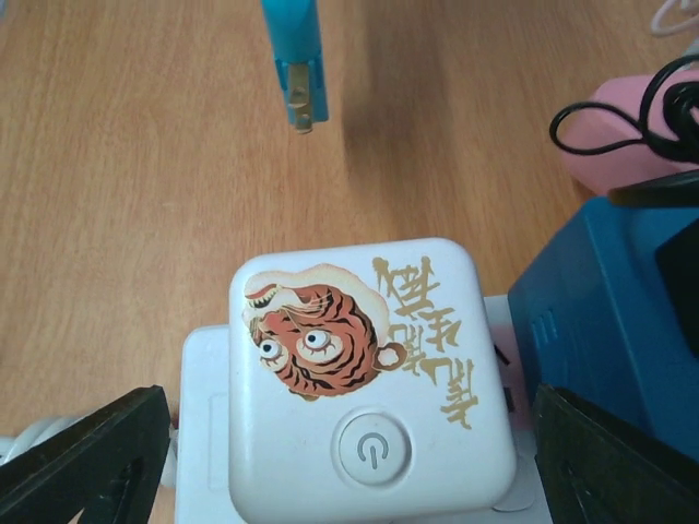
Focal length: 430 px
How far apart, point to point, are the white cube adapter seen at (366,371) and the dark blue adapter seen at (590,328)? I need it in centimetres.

5.5 centimetres.

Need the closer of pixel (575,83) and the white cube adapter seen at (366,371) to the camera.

The white cube adapter seen at (366,371).

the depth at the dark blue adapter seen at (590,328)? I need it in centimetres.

9.9 centimetres.

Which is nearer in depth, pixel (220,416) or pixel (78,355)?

Pixel (220,416).

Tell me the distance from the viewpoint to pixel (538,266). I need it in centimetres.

12.4 centimetres.

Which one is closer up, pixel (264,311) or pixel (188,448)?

Pixel (264,311).

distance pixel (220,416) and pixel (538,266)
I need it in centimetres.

11.0 centimetres.

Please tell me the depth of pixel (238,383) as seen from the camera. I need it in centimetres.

8.8 centimetres.

